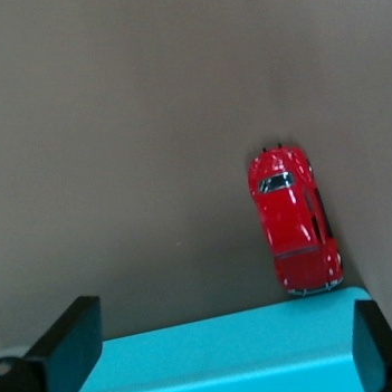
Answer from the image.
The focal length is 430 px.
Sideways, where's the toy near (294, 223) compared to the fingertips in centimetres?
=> 3.2 cm to the right
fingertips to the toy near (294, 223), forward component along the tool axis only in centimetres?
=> Roughly 9.4 cm
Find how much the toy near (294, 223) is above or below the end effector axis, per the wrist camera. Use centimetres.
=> 0.6 cm up
